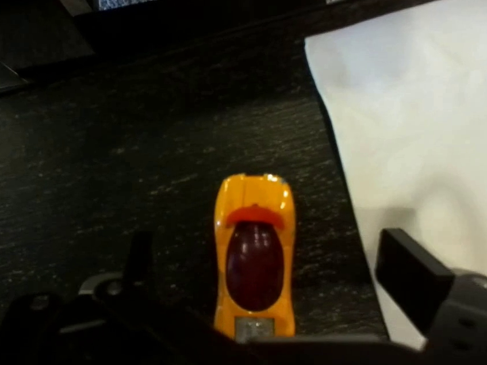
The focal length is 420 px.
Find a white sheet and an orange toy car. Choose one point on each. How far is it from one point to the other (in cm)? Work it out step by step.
White sheet: pixel (437, 130), depth ≈ 17.0 cm
Orange toy car: pixel (255, 264), depth ≈ 15.2 cm
Difference across the image ≈ 9.2 cm
Depth difference = 17.0 − 15.2 = 1.8 cm
Distance = √(difference across the image² + depth difference²) = √(9.2² + 1.8²) = 9.4 cm
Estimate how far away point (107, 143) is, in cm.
18.4
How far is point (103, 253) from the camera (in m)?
0.180
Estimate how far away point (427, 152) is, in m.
0.170
